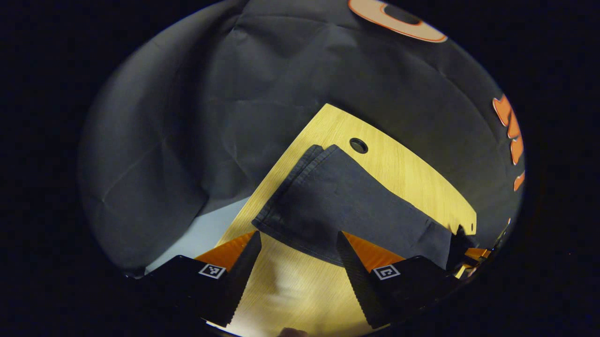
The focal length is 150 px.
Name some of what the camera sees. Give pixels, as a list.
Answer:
- jeans [337, 201]
- wooden table [403, 164]

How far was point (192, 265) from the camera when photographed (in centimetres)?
6.2
